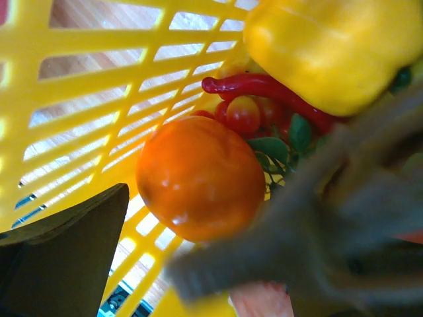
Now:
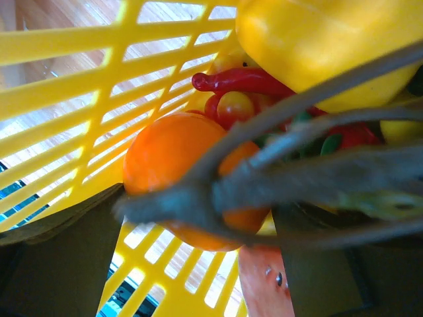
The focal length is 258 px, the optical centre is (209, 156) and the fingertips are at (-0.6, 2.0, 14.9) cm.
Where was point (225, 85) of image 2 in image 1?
[231, 88]
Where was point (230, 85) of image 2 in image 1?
[236, 88]
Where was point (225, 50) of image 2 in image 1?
[230, 59]
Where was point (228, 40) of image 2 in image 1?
[233, 50]
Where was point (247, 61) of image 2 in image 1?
[249, 69]
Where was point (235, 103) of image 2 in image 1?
[243, 107]
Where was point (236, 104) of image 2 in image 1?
[243, 108]
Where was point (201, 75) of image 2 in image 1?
[210, 79]
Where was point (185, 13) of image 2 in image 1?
[201, 24]
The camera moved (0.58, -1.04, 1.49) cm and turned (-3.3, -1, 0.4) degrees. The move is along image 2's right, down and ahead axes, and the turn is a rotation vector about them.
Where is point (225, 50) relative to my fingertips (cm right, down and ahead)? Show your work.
Match in image 1: (230, 59)
Lens distortion: small
Corrected for the turn = (230, 59) rotated by (3.3, 1, -0.4) degrees = (234, 41)
Disparity in x = 234 - 225 = 9 px, too small to triangulate
Estimated depth ≈ 15.2 cm
Right of the camera = (x - centre x) * depth / focal length = (225 - 209) * 15.2 / 258 = 0.9 cm
Down from the camera = (y - centre y) * depth / focal length = (50 - 156) * 15.2 / 258 = -6.2 cm
Offset = (right, down, depth) - fingertips = (0.9, -6.2, 15.2) - (-0.6, 2.0, 14.9) = (1.5, -8.2, 0.3) cm
Would the fingertips close on that exact spot? no
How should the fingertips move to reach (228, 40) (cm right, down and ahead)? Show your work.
Match in image 1: (233, 50)
Lens distortion: small
Corrected for the turn = (233, 50) rotated by (3.3, 1, -0.4) degrees = (237, 32)
Disparity in x = 237 - 228 = 9 px, too small to triangulate
Estimated depth ≈ 14.8 cm
Right of the camera = (x - centre x) * depth / focal length = (228 - 209) * 14.8 / 258 = 1.1 cm
Down from the camera = (y - centre y) * depth / focal length = (40 - 156) * 14.8 / 258 = -6.7 cm
Offset = (right, down, depth) - fingertips = (1.1, -6.7, 14.8) - (-0.6, 2.0, 14.9) = (1.7, -8.7, -0.1) cm
Would the fingertips close on that exact spot? no
